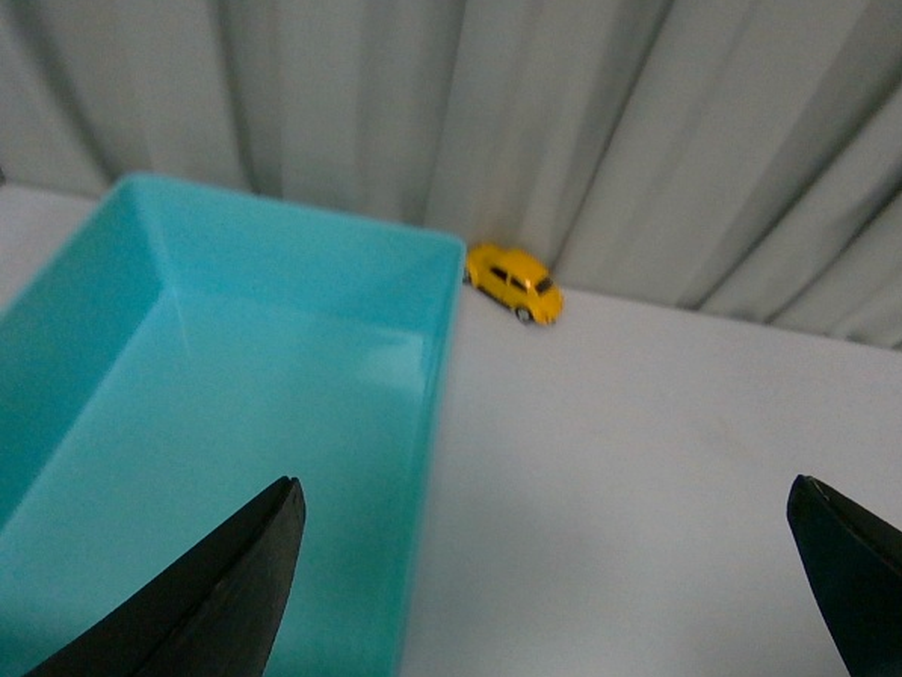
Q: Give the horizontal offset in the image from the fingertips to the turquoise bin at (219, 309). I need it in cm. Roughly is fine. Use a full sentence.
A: To line the gripper up with the turquoise bin at (219, 309), it needs to move 22 cm left.
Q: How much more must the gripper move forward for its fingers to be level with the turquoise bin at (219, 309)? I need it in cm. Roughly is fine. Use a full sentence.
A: The turquoise bin at (219, 309) lies ahead of the gripper tips, along the gripper axis, by 36 cm.
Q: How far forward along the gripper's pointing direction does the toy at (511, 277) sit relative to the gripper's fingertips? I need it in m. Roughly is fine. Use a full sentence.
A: The along-axis distance from the fingertips to the toy at (511, 277) works out to 0.41 m.
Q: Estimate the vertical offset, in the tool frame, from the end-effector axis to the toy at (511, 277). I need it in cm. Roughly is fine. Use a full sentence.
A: The TCP, moving up or down in gripper coordinates to center on the toy at (511, 277), needs to go 13 cm down.
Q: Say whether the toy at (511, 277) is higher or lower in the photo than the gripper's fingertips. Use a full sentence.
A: In the photo, the toy at (511, 277) appears higher than the gripper's fingertips.
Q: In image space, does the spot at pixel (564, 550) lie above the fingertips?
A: No.
